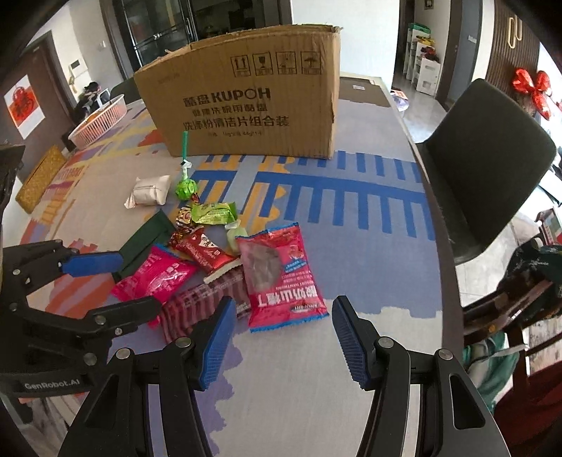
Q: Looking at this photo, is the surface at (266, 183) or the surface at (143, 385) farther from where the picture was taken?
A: the surface at (266, 183)
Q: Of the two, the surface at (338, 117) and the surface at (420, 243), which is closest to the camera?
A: the surface at (420, 243)
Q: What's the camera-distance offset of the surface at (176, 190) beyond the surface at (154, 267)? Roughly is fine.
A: approximately 64 millimeters
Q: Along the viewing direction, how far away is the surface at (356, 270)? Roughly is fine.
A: approximately 167 millimeters
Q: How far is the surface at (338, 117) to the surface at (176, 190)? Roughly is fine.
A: approximately 262 millimeters
